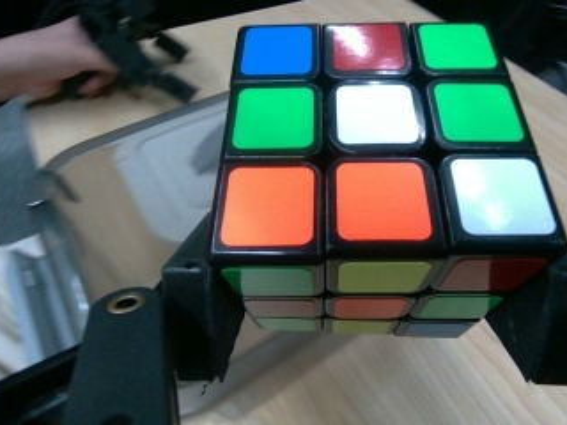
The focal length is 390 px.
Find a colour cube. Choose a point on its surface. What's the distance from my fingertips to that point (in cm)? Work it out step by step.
Where the fingertips would meet: pixel (352, 234), depth: about 11.2 cm
Colour cube: pixel (387, 218), depth: about 7.0 cm
Forward = object depth - fingertip depth = 7.0 - 11.2 = -4.2 cm
Right of the fingertips: about 0.3 cm
Down from the fingertips: about -0.5 cm
Total distance = sqrt(forward^2 + right^2 + down^2) = sqrt((-4.2)^2 + 0.3^2 + (-0.5)^2) = 4.2 cm
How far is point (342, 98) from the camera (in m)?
0.083
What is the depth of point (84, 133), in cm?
40.4
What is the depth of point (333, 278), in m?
0.075
